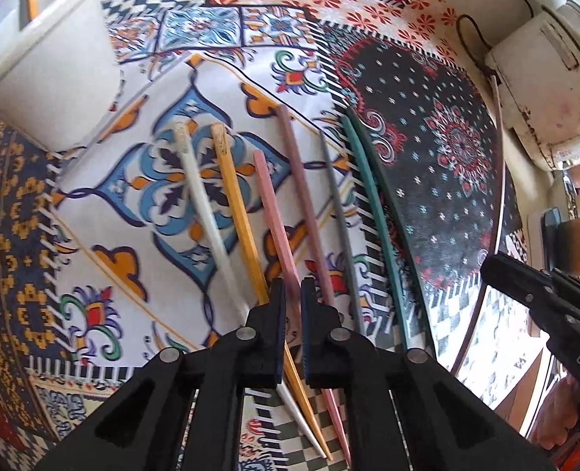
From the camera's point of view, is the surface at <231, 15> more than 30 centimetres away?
nope
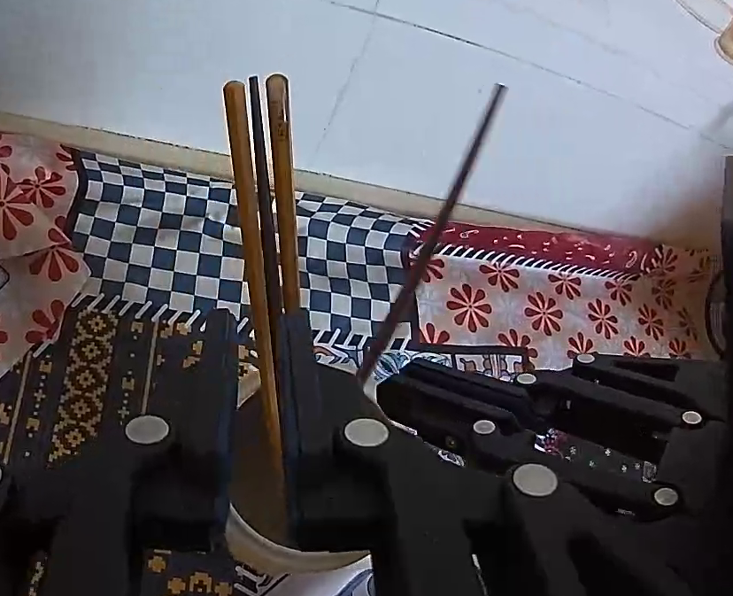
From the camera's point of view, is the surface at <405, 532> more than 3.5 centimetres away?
yep
